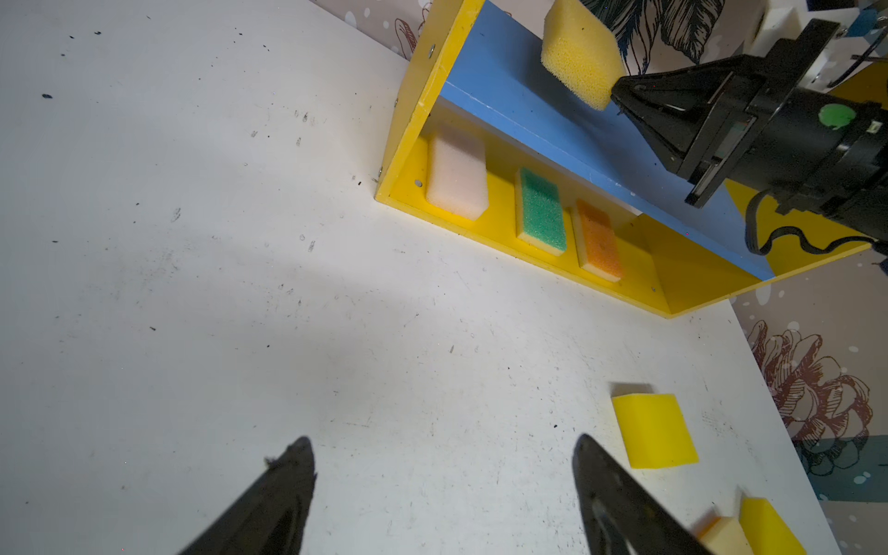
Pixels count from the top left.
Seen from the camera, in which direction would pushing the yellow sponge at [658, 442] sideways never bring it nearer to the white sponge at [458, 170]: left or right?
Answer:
right
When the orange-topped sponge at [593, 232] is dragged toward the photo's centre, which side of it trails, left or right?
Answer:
right
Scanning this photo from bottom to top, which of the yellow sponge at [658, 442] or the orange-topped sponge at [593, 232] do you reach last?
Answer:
the orange-topped sponge
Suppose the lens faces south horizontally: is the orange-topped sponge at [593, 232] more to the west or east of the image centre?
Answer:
west
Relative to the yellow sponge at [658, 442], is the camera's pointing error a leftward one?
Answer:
yes
